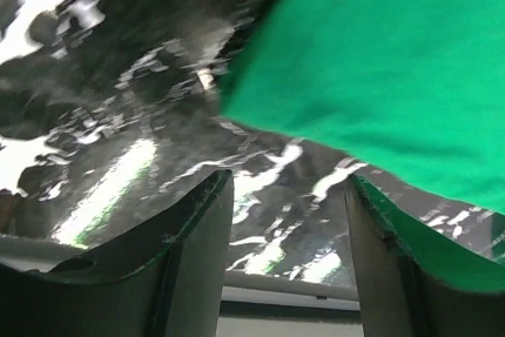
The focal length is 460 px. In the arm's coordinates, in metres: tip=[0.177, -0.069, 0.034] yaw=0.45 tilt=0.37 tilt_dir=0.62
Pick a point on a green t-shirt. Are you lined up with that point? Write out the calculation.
Green t-shirt: pixel (470, 40)
Where the gripper would land: (265, 131)
Gap right in the image ≈ 0.080 m
Gap up in the image ≈ 0.021 m
Image right, in the arm's axes = (cos(yaw), sin(yaw)) = (cos(0.45), sin(0.45)) = (0.900, 0.435)
Image up, in the arm's axes = (-sin(yaw), cos(yaw)) = (-0.435, 0.900)
Move = gap right × image right + gap up × image up = 0.080 × (0.900, 0.435) + 0.021 × (-0.435, 0.900) = (0.063, 0.054) m
Goal = tip + move = (0.177, -0.069) + (0.063, 0.054) = (0.240, -0.015) m
Distance to move = √(0.063² + 0.054²) = 0.083 m
Lined up (within 0.02 m)? 0.083 ≥ 0.02, so no
